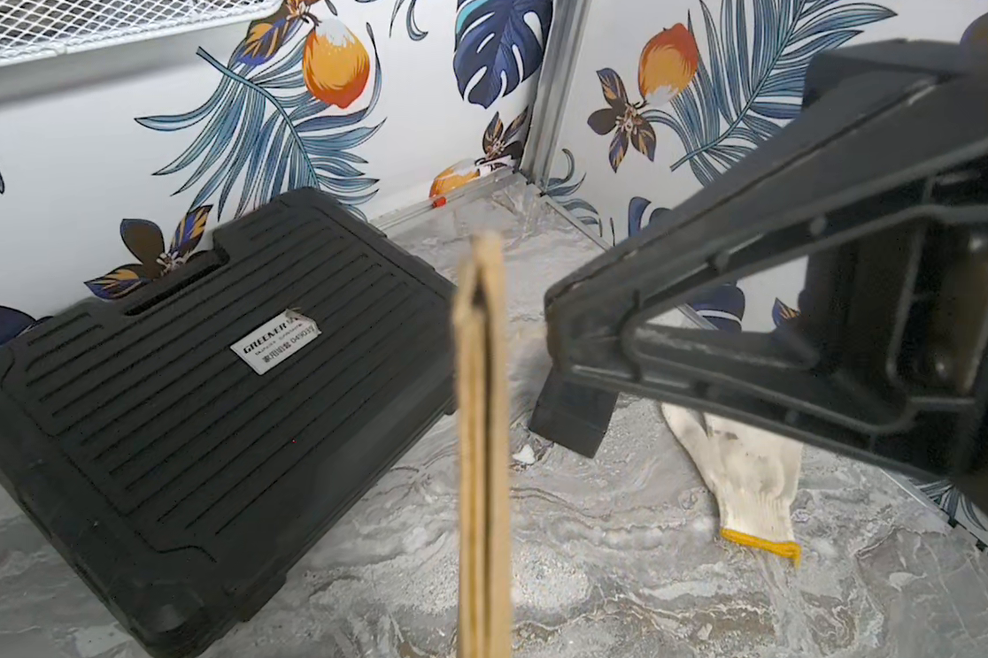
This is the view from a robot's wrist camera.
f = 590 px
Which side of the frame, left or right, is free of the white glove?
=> left
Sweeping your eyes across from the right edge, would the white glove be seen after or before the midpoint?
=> before
